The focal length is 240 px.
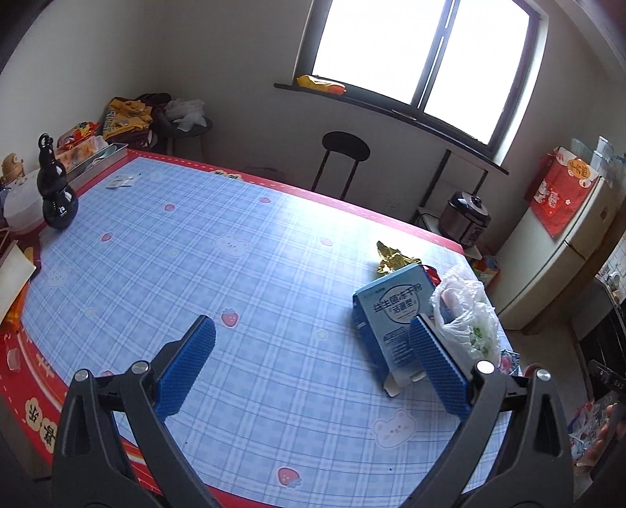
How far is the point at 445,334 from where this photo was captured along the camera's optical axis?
27.2cm

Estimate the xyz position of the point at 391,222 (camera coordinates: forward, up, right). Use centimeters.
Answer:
(61.5, 7.7, 20.7)

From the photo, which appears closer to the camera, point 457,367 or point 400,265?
point 457,367

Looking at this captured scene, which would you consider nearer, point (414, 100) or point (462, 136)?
point (414, 100)

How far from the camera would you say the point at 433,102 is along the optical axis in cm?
113.8

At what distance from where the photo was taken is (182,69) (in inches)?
36.70

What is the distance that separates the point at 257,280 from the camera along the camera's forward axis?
1.259ft

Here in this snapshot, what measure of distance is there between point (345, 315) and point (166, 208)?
0.433 meters

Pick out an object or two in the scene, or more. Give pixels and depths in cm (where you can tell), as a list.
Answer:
- gold foil wrapper (393, 259): 47.0 cm
- crumpled clear plastic bag (465, 312)
- black stool (346, 146): 108.9 cm
- metal tray (98, 160)
- black gourd-shaped bottle (56, 192)
- checked table (243, 281): 37.4 cm

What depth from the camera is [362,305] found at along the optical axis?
35.4 cm

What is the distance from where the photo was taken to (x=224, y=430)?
208 mm

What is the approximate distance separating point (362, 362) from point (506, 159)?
1.681 metres

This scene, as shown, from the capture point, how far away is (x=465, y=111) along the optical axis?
3.743 feet

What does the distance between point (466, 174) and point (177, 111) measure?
5.602ft

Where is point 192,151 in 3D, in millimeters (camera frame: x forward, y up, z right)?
(1193, 584, -705)

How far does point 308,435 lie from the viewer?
0.227m

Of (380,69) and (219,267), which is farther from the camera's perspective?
(380,69)

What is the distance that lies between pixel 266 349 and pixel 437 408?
27.5 cm
